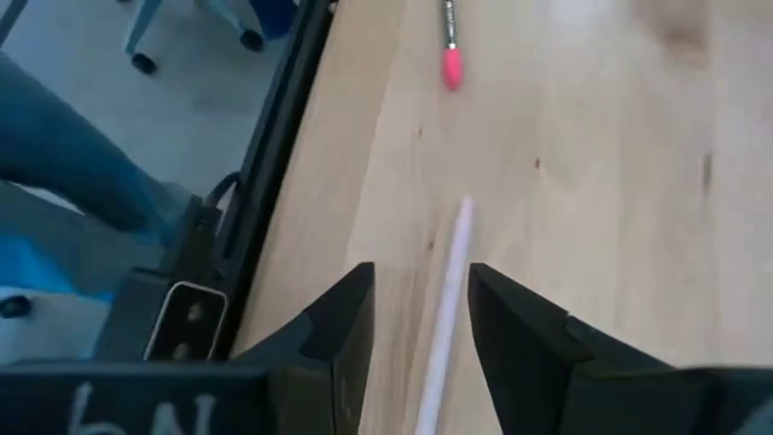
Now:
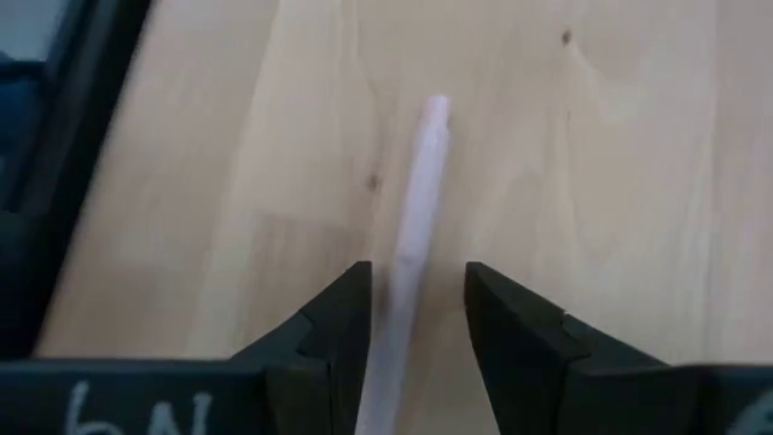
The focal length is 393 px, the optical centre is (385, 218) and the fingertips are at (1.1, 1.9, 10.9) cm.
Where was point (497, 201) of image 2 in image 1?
[499, 257]
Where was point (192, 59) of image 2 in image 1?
[324, 173]
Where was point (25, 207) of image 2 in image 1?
[233, 255]
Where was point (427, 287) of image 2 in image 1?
[460, 305]
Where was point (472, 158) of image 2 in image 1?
[486, 232]
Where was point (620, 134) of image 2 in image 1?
[569, 219]
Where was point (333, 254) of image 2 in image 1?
[408, 286]
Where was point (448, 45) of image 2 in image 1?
[472, 166]
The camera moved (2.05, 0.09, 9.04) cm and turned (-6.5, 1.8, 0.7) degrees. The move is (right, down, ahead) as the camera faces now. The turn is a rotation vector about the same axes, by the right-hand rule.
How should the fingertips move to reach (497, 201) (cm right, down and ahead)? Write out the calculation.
Match in image 1: (499, 257)
Lens distortion: small, but the shift is too small to rely on once the turn is undone
Depth: about 11.0 cm
Right of the camera = (x - centre x) * depth / focal length = (497 - 385) * 11.0 / 393 = 3.1 cm
Down from the camera = (y - centre y) * depth / focal length = (201 - 218) * 11.0 / 393 = -0.5 cm
Offset = (right, down, depth) - fingertips = (3.1, -0.5, 11.0) - (1.1, 1.9, 10.9) = (2.0, -2.4, 0.1) cm
Would closing now pinch that exact spot? no
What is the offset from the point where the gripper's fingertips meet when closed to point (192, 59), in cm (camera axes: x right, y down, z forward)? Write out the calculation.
Match in image 1: (324, 173)
Lens distortion: small
With the camera's turn undone = (324, 173) rotated by (6.5, -1.8, -0.7) degrees = (309, 128)
Parallax in x = 309 - 192 = 117 px
Pixels from centre = 309 - 385 = -76 px
Depth = (focal length * move right - pixels from centre * move ahead) / parallax = (393 * 2.05 - (-76) * 9.04) / 117 = (805.65 - (-687.04)) / 117 = 1492.69 / 117 = 12.8 cm
Right of the camera = (x - centre x) * depth / focal length = (192 - 385) * 12.8 / 393 = -6.3 cm
Down from the camera = (y - centre y) * depth / focal length = (59 - 218) * 12.8 / 393 = -5.2 cm
Offset = (right, down, depth) - fingertips = (-6.3, -5.2, 12.8) - (1.1, 1.9, 10.9) = (-7.4, -7.1, 1.9) cm
Would closing now pinch that exact spot? no
